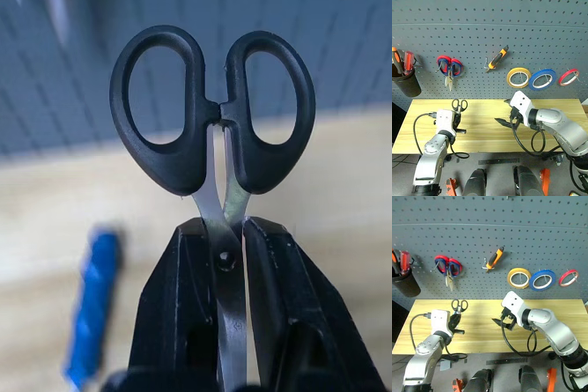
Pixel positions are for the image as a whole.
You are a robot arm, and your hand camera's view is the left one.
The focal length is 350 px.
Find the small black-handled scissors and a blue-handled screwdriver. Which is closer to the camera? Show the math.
Small black-handled scissors: at (214, 110), depth ≈ 9.2 cm
Blue-handled screwdriver: at (93, 304), depth ≈ 19.9 cm
Compare the depths: 9.2 < 19.9
Closer to the camera: small black-handled scissors
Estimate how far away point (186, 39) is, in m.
0.094
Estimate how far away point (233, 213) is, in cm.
9.7
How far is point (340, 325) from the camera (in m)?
0.066
